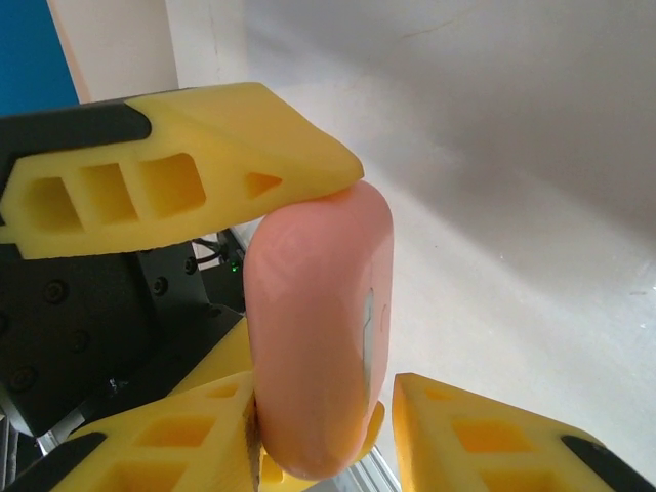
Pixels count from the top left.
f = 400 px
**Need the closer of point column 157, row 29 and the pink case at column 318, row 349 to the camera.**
the pink case at column 318, row 349

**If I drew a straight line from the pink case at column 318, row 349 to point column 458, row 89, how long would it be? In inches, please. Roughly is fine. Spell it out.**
four inches

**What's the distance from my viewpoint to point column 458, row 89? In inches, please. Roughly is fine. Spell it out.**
five inches

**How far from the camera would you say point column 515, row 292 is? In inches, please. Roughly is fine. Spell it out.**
five inches

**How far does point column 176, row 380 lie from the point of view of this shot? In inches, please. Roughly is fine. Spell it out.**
five inches

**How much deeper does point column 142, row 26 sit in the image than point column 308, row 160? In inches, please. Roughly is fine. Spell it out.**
nineteen inches

